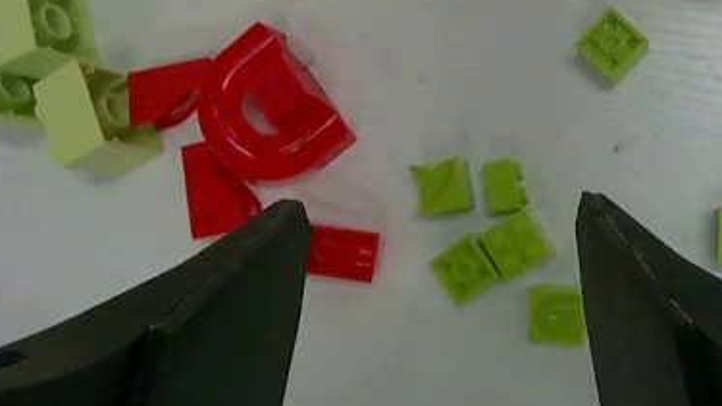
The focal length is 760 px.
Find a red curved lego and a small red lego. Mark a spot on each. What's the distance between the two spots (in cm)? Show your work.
Red curved lego: pixel (257, 66), depth ≈ 24.8 cm
Small red lego: pixel (341, 253), depth ≈ 23.9 cm
Gap in the image plane ≈ 6.6 cm
Depth gap = 24.8 − 23.9 = 0.9 cm
Distance = √(gap in the image plane² + depth gap²) = √(6.6² + 0.9²) = 6.7 cm
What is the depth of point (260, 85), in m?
0.25
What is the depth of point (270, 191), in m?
0.26
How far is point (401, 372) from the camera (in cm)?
24.0
